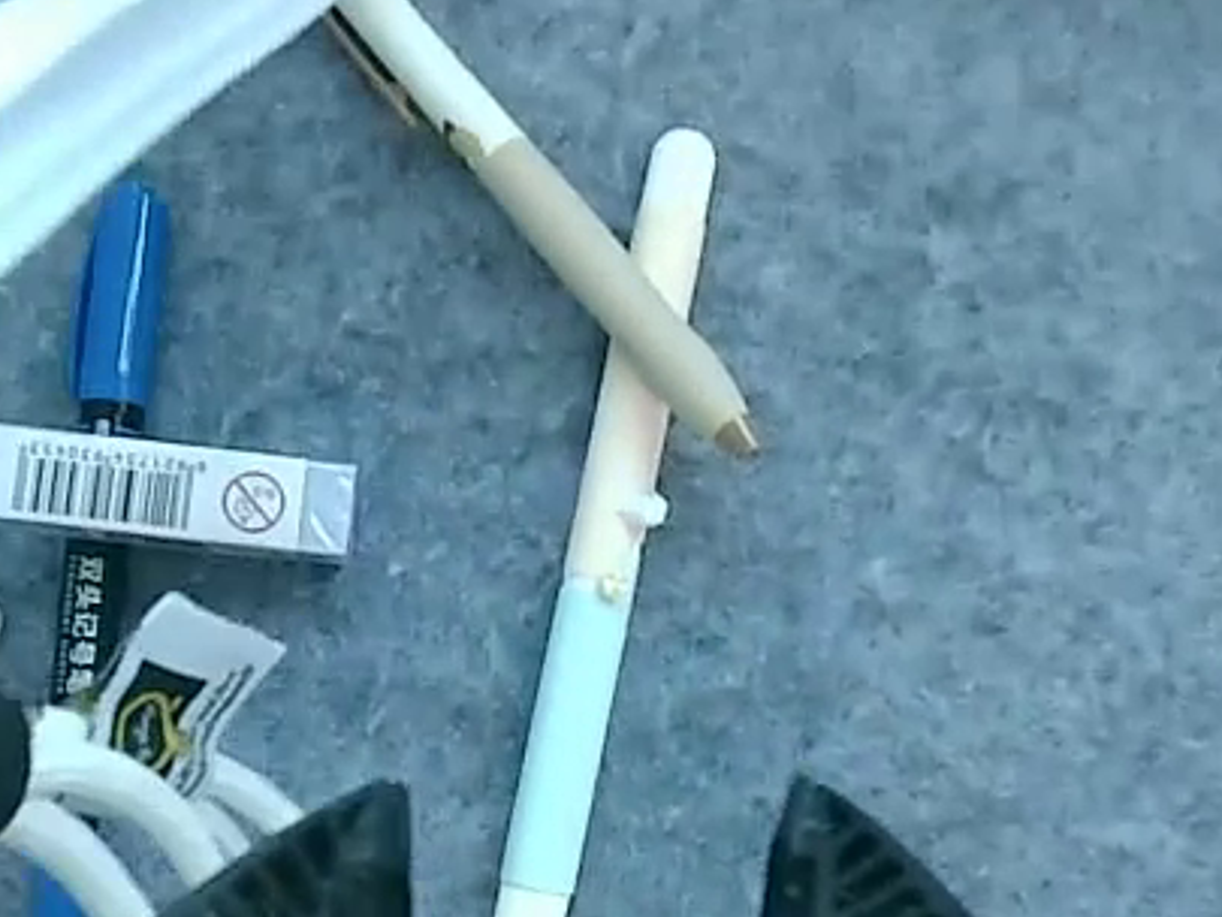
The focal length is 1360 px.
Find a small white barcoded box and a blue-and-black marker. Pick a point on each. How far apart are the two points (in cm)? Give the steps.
Small white barcoded box: pixel (164, 493), depth ≈ 22.1 cm
Blue-and-black marker: pixel (122, 303), depth ≈ 24.1 cm
Difference across the image ≈ 3.7 cm
Depth difference = 24.1 - 22.1 = 2.0 cm
Distance = √(difference across the image² + depth difference²) = √(3.7² + 2.0²) = 4.2 cm
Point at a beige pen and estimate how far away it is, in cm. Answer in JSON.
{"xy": [535, 209], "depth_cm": 22.4}
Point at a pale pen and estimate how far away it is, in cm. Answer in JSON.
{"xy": [595, 568], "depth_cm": 22.4}
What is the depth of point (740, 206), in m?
0.236
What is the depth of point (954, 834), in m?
0.214
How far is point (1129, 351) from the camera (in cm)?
22.2
